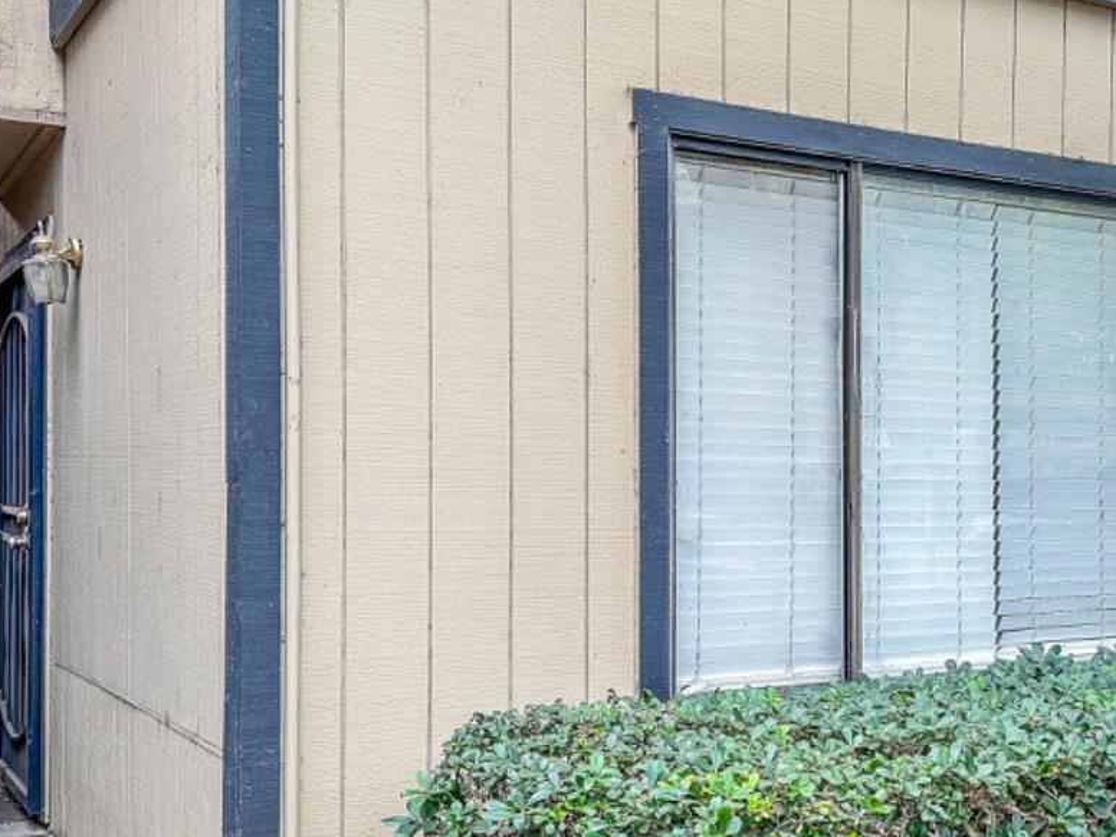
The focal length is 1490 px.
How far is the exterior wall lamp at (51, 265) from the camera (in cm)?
452.3
